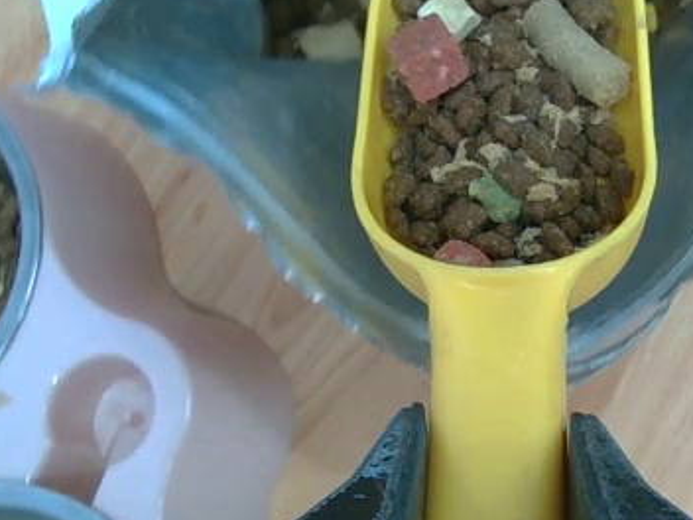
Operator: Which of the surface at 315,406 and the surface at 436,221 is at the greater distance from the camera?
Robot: surface at 315,406
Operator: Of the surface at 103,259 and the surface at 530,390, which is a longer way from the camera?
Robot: surface at 103,259
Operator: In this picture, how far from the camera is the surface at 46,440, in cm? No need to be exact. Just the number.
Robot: 28
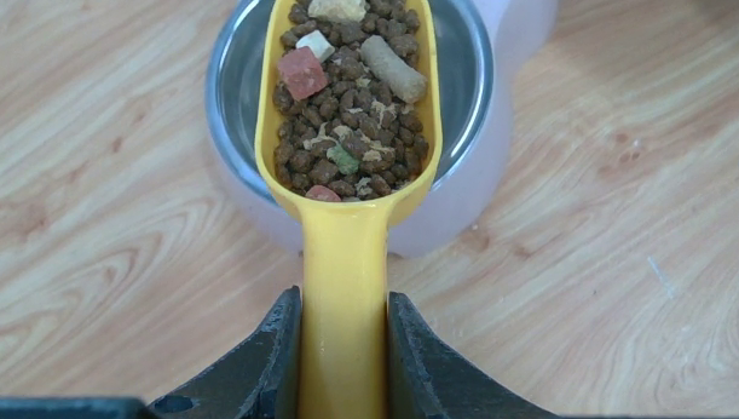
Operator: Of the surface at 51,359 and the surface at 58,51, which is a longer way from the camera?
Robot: surface at 58,51
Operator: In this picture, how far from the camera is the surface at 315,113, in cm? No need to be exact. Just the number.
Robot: 18
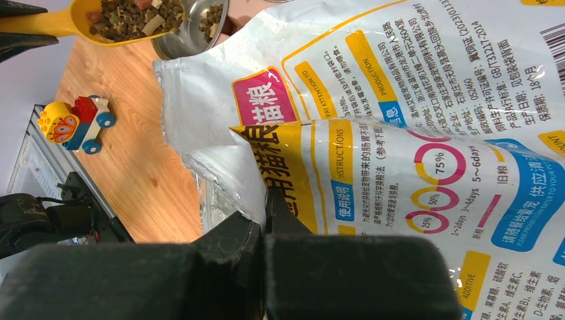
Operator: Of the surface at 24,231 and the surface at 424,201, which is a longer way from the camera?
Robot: surface at 24,231
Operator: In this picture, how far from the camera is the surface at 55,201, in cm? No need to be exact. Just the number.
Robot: 53
